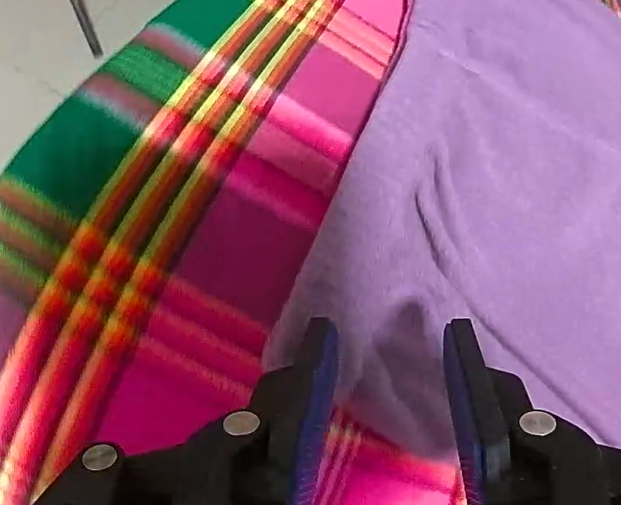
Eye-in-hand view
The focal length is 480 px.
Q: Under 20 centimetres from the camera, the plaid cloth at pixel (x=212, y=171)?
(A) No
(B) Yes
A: B
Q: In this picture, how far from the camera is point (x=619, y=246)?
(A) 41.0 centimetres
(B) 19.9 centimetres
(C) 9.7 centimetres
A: B
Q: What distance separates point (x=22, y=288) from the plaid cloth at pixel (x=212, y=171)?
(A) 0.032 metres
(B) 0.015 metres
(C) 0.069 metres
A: C
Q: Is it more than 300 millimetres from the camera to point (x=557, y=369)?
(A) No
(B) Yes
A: A
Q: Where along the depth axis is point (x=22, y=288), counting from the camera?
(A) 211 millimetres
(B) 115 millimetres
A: B
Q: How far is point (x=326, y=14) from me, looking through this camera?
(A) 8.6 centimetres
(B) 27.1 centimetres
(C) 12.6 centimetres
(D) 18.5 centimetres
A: D
